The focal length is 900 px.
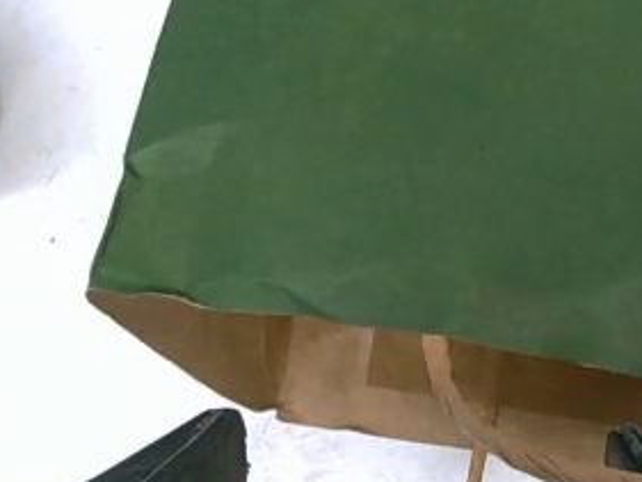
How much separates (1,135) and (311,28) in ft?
0.908

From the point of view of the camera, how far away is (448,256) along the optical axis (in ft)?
0.550

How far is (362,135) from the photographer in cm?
17.8

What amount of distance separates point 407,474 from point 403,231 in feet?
0.784

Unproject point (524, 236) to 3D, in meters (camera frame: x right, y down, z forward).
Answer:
(0.038, -0.001, 0.167)

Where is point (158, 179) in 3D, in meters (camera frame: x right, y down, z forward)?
(-0.031, -0.011, 0.181)

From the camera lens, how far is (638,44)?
17.6cm

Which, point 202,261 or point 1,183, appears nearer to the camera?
point 202,261

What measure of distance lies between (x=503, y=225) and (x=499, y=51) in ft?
0.118

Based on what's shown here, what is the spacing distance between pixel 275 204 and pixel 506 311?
49 mm

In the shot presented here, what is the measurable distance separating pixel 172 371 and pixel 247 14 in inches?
9.85

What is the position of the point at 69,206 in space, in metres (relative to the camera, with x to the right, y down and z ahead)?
(-0.109, -0.014, 0.420)

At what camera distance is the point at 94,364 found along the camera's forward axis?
0.421m

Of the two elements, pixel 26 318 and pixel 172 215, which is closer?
pixel 172 215

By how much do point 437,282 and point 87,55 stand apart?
0.945 ft

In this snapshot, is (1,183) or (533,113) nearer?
(533,113)

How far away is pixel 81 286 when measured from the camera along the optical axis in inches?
16.55

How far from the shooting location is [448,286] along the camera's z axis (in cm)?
16.6

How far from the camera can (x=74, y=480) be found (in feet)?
1.400

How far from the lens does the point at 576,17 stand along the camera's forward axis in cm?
17.9

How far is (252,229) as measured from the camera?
6.91 inches
